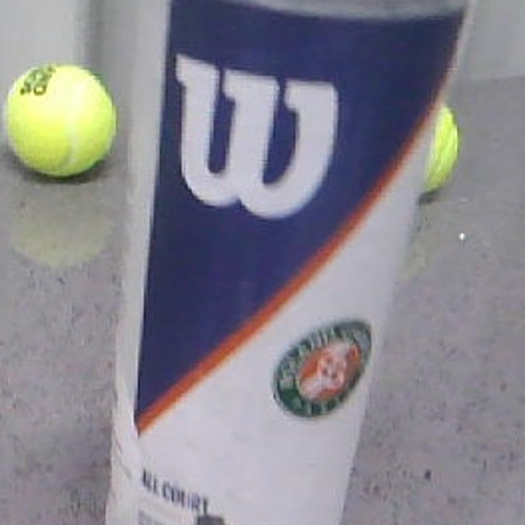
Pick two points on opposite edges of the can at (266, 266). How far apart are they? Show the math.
Real size ≈ 6.6 cm
Edges: (125, 256), (398, 277)
Size in pixels = √((398 - 125)² + (277 - 256)²) = 274 px
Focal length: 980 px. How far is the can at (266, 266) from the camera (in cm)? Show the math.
Distance = focal length × real size / size in pixels = 980 × 6.6 / 274 = 23.6 cm
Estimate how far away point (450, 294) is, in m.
0.511
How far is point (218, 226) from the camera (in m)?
0.215
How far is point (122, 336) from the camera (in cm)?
25.8
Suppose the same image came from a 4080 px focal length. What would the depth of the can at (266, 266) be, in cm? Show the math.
Distance = focal length × real size / size in pixels = 4080 × 6.6 / 274 = 98.3 cm
